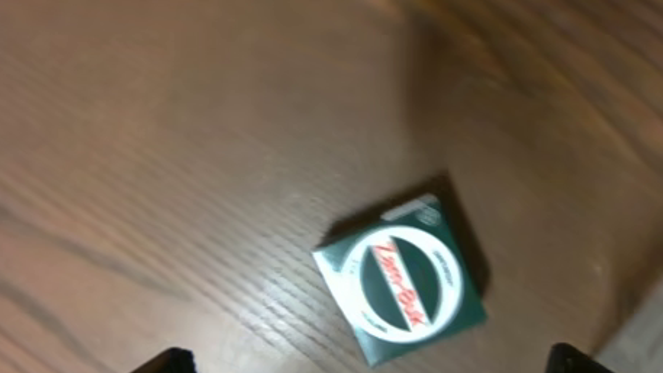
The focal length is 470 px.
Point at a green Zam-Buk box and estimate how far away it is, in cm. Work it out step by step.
Pixel: (392, 267)
Edges: (374, 223), (425, 344)
Span in pixels = sqrt((425 - 374)^2 + (344 - 223)^2) = 131 px
True span: about 6.3 cm
Distance = focal length * true span / span in pixels = 470 * 6.3 / 131 = 22.6 cm
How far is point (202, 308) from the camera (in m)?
0.259
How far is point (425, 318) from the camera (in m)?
0.222
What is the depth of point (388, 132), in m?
0.235
